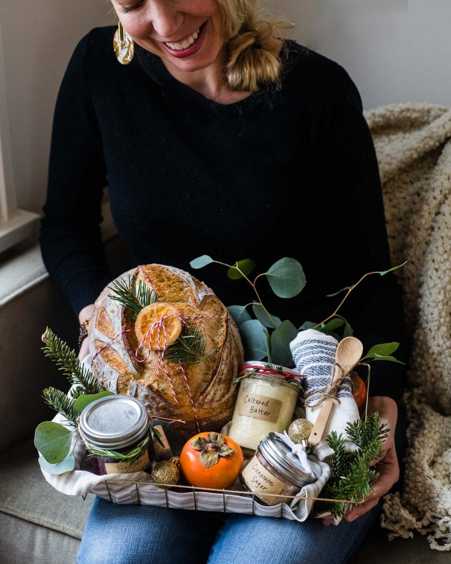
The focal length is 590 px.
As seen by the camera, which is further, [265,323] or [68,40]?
[68,40]

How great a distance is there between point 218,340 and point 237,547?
1.04 ft

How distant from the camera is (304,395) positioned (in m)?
0.89

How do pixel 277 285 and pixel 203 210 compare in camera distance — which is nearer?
pixel 277 285

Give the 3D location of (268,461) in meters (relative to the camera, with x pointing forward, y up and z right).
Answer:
(0.78, -0.24, 0.06)

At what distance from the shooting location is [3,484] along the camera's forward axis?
1.13m

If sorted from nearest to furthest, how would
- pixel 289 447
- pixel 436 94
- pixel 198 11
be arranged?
pixel 289 447 < pixel 198 11 < pixel 436 94

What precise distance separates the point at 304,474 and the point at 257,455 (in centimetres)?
7

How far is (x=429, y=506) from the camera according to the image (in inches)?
40.1

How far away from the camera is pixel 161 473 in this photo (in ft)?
2.64

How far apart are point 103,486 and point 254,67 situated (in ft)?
2.51

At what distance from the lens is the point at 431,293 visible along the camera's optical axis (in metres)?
1.17

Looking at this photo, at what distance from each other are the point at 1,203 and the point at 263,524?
2.93 feet

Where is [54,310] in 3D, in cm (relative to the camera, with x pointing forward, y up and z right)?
(132, -6, -38)

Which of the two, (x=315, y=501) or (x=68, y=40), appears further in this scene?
(x=68, y=40)

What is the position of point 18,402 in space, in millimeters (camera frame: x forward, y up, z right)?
(1243, -255, -437)

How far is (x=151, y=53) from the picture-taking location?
3.73 ft

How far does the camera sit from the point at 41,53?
130cm

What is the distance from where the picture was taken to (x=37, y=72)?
4.31 ft

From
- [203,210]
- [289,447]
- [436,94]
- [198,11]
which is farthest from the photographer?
[436,94]

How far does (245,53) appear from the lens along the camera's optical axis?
1095 mm

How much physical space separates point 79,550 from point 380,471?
51 cm

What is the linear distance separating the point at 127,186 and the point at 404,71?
69cm
